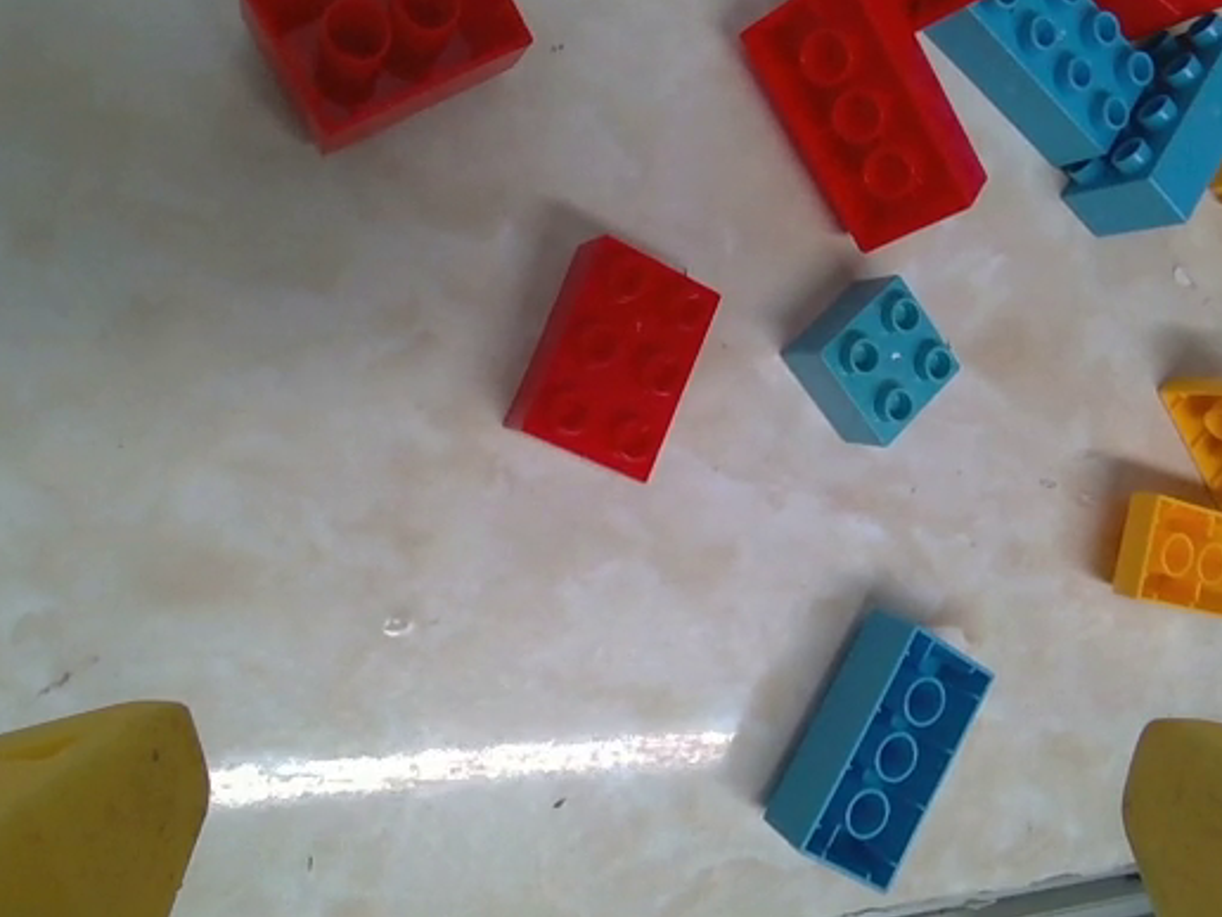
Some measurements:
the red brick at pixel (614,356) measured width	3.4cm.
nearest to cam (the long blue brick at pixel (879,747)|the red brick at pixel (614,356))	The red brick.
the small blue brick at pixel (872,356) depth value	23.1cm.
